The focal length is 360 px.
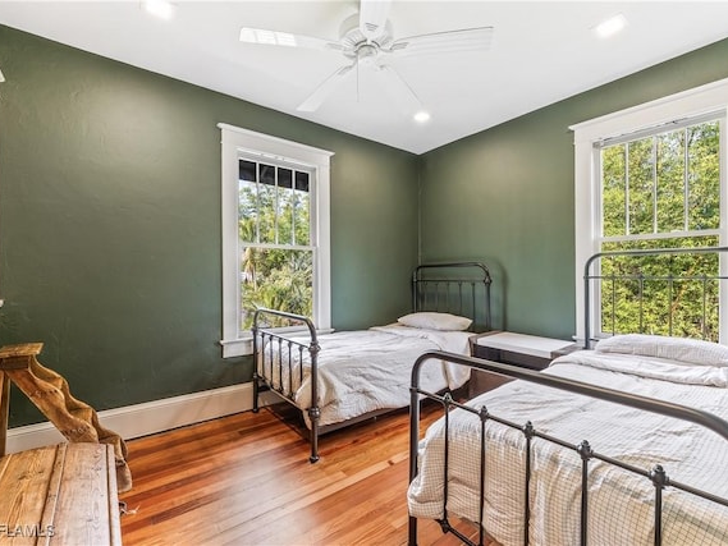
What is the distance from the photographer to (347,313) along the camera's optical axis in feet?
12.4

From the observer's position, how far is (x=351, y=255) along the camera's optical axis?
3808 mm

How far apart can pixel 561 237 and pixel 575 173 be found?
1.77 feet

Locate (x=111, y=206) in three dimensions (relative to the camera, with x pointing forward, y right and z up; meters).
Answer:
(2.54, -1.73, 0.46)

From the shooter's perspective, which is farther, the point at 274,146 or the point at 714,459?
the point at 274,146

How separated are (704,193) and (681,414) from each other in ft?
8.06

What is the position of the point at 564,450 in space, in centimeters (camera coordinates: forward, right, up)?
(108, 61, -54)

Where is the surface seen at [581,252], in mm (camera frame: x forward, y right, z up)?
(2906, 1793, 168)

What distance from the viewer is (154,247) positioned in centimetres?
270

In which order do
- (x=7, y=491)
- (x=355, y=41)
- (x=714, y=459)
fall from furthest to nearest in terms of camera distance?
(x=355, y=41) > (x=7, y=491) > (x=714, y=459)

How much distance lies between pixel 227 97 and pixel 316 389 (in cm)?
245

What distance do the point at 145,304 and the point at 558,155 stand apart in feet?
11.6

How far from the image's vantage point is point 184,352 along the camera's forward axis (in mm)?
2809

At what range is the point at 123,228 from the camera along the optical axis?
2.59 meters

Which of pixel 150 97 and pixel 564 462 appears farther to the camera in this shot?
pixel 150 97

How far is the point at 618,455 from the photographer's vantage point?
1.03 meters

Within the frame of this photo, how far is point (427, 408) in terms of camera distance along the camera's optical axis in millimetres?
3113

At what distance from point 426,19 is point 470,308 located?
2658 millimetres

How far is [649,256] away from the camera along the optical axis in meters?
2.60

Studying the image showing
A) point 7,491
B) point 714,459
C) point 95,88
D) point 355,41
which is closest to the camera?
point 714,459

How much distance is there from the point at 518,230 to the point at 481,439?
260cm

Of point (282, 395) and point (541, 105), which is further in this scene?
point (541, 105)

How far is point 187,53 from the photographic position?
246cm
